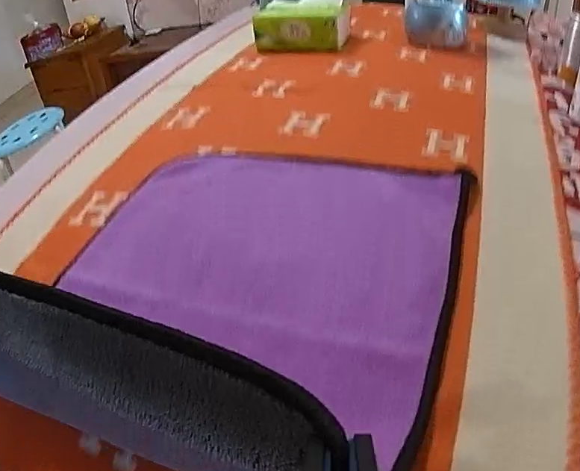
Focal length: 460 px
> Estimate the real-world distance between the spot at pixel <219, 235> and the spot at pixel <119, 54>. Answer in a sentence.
Measured point to point, the spot at pixel <219, 235> and the spot at pixel <119, 54> are 2.35 meters apart.
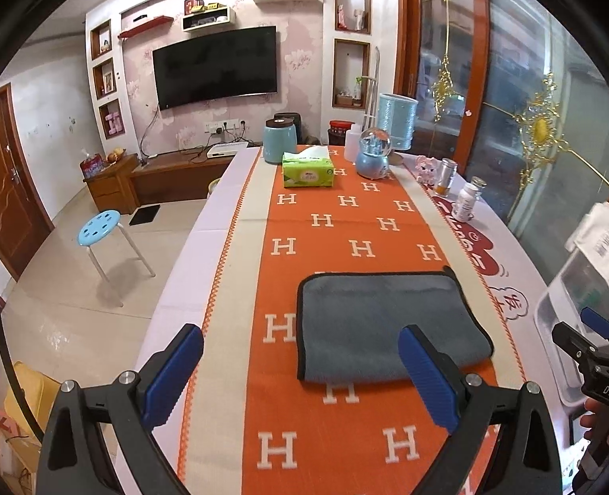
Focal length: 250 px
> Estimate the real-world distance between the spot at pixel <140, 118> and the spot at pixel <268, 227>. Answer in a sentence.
Measured point to point, the spot at pixel <140, 118> and the spot at pixel <268, 227> are 2.34 meters apart.
